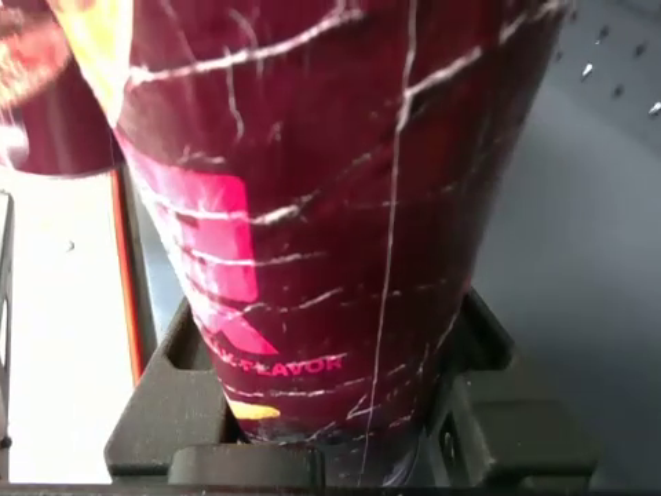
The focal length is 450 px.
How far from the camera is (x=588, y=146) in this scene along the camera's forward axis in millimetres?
289

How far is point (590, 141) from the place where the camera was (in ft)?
0.960

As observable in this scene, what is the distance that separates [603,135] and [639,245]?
3.55 inches

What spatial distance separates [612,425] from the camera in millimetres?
182

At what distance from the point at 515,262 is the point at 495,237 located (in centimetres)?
1.8

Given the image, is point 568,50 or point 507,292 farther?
point 568,50

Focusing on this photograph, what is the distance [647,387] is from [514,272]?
0.229ft

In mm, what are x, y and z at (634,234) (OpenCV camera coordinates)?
(153, -7, 240)

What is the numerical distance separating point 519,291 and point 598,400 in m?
0.055

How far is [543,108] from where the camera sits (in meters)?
0.317

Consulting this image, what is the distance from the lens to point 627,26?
0.886 feet

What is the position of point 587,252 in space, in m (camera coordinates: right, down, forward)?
(0.128, 0.002, 0.236)

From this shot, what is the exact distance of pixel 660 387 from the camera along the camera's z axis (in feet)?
0.630

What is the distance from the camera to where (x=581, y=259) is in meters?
0.233

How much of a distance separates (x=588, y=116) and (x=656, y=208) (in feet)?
0.269

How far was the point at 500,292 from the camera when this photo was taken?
0.730 ft

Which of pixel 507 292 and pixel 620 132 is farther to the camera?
pixel 620 132

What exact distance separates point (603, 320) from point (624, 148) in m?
0.127

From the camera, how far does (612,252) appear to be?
0.235 m

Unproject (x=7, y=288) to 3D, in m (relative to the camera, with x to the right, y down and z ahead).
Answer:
(-0.295, 0.037, 0.385)
